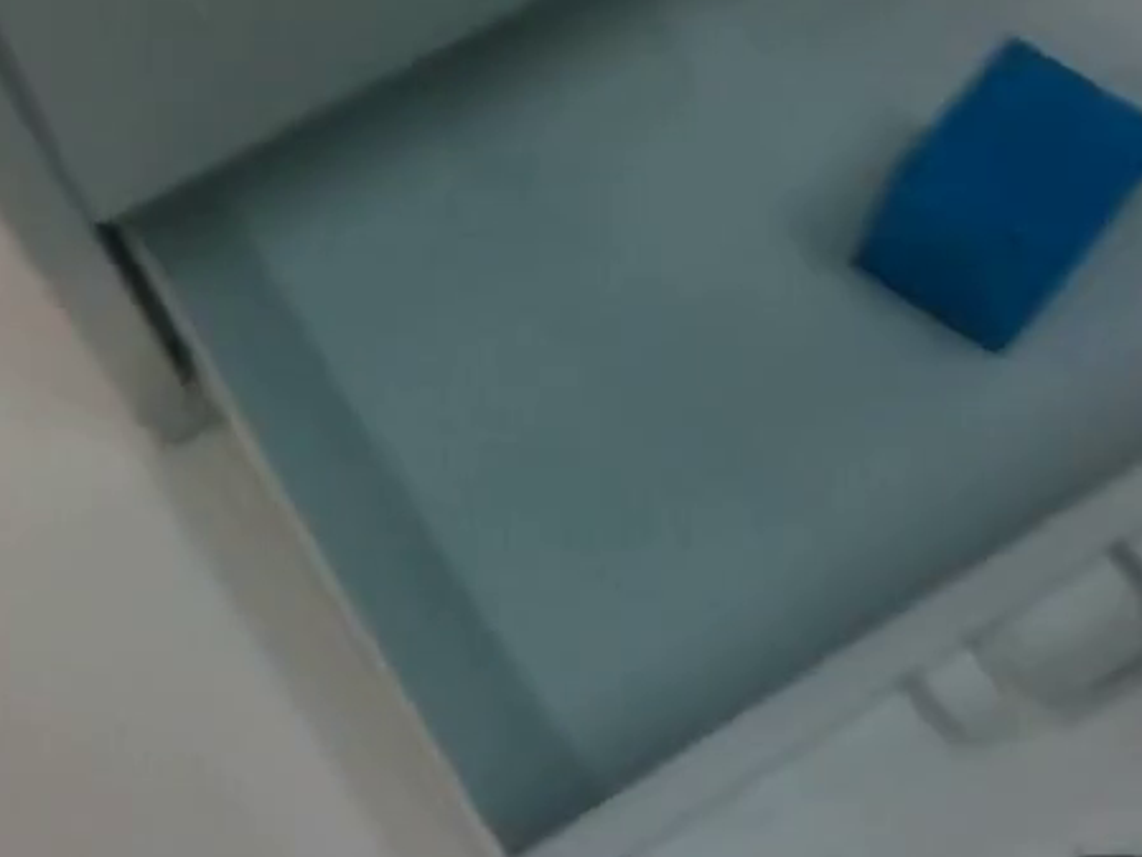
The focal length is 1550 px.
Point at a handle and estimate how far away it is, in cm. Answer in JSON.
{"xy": [1087, 634], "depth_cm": 39.1}
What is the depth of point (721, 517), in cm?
40.5
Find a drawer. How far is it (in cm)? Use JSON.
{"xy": [359, 537], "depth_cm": 40.3}
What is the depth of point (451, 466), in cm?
40.9
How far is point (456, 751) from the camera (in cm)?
38.2
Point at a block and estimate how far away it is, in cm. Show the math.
Position in the image: (1013, 189)
Endpoints: (929, 132), (1085, 254)
Size in the image = sqrt((1085 - 929)**2 + (254 - 132)**2) = 198 px
Real size ~ 4.9 cm
Distance from the camera = focal length * real size / size in the image = 1550 * 4.9 / 198 = 38.4 cm
